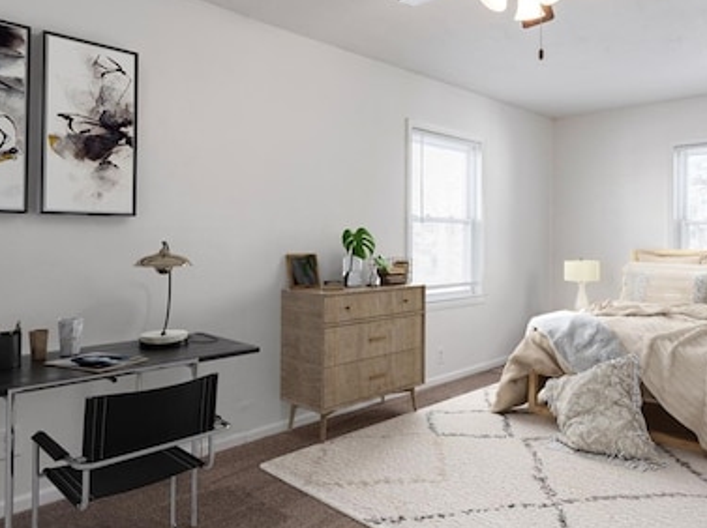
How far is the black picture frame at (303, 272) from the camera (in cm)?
396.7
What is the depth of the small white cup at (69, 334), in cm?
264.3
